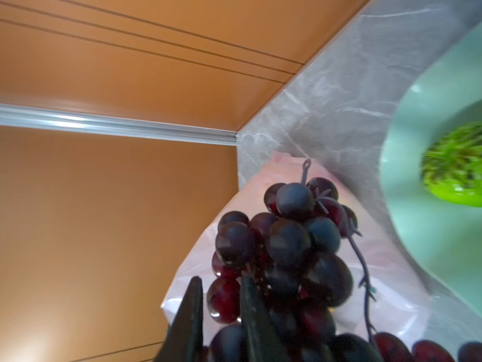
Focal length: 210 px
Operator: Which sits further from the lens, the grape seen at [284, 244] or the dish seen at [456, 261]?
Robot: I'd go with the dish.
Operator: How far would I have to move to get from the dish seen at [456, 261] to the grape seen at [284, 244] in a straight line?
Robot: That's roughly 21.4 cm.
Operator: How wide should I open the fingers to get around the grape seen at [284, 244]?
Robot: roughly 1.8 cm
